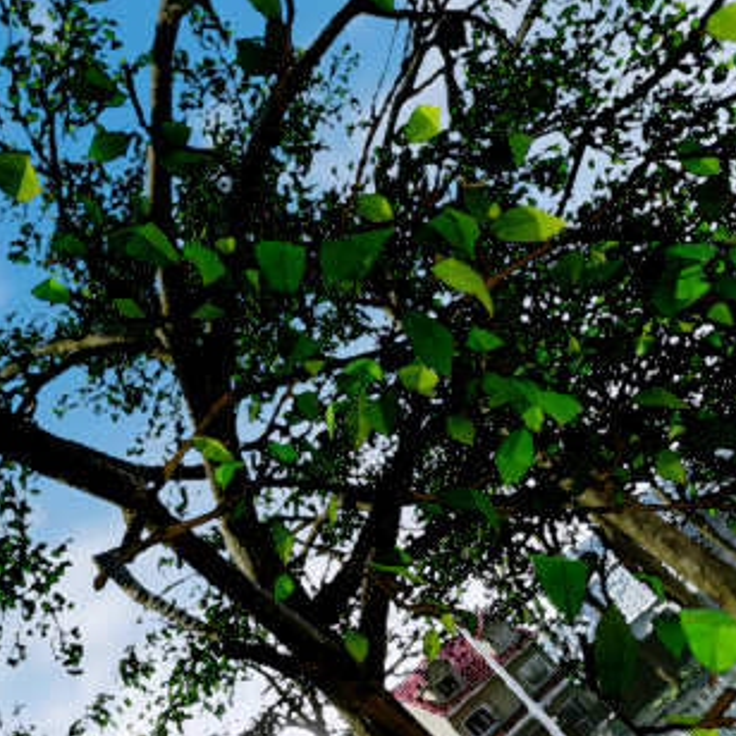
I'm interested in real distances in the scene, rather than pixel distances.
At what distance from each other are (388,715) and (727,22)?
1.34 m

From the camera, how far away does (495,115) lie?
26.1ft

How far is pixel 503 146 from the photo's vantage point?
5.41ft

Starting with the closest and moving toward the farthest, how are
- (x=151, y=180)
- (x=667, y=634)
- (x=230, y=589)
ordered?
(x=667, y=634) < (x=230, y=589) < (x=151, y=180)

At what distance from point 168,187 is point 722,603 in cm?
1999

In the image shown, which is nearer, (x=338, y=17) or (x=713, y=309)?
(x=713, y=309)

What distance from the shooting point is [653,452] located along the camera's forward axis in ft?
14.8

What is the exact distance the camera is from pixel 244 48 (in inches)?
70.4

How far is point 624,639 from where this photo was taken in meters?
1.01

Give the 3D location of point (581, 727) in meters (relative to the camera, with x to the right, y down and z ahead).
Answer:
(11.70, 20.10, 42.17)

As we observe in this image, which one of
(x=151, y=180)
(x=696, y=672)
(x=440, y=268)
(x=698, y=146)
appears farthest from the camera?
(x=696, y=672)

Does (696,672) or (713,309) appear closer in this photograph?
(713,309)

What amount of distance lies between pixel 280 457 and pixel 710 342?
3.39 metres

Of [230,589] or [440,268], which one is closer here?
[440,268]

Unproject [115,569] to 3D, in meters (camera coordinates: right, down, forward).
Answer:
(-0.74, 0.59, 2.14)

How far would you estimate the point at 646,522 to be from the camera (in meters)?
21.9

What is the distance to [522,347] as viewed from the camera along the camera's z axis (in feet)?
26.7

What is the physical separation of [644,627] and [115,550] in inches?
2282

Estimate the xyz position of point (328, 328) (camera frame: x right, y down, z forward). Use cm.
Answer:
(-216, -183, 3859)

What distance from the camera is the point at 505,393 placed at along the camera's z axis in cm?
122

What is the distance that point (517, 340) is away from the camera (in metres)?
8.08

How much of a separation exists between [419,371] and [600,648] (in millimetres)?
509

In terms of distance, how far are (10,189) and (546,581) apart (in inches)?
38.9
